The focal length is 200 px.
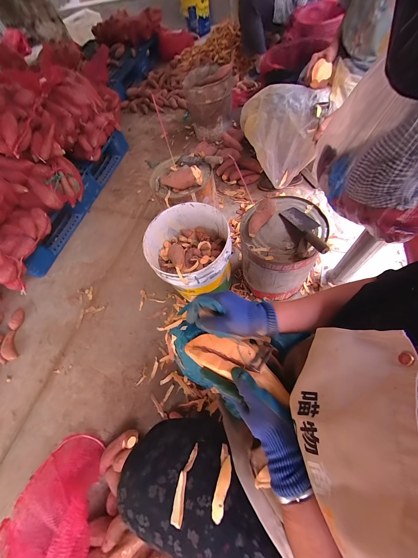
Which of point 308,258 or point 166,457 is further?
point 308,258

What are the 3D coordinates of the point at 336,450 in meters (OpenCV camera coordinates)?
(0.119, 0.160, 0.190)

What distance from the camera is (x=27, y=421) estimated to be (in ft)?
2.698

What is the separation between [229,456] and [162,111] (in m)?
1.895

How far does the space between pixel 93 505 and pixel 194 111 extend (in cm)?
178.9

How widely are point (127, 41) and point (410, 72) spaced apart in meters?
2.572

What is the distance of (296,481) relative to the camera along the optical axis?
0.236m

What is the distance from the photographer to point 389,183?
257 millimetres

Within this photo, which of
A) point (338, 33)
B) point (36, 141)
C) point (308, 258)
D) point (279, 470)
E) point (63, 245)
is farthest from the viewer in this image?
point (63, 245)

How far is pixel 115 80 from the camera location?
5.040ft

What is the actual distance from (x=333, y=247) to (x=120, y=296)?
100.3 cm

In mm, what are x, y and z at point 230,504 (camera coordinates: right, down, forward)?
(32, 342, 309)

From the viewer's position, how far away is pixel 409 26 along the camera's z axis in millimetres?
167

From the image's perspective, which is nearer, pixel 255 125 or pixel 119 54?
pixel 255 125

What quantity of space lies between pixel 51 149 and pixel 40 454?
1.342m

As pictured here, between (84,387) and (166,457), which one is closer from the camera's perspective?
(166,457)

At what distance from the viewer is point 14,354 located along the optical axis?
937mm

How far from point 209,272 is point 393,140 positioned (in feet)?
1.538

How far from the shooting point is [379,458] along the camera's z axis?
0.157 m

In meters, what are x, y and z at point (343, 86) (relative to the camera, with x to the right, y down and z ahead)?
(0.442, -0.632, 0.666)

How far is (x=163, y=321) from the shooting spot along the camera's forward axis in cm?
90.5

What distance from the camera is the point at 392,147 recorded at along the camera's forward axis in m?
0.250

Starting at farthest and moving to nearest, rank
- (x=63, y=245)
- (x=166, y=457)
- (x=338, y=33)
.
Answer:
(x=63, y=245) > (x=338, y=33) > (x=166, y=457)
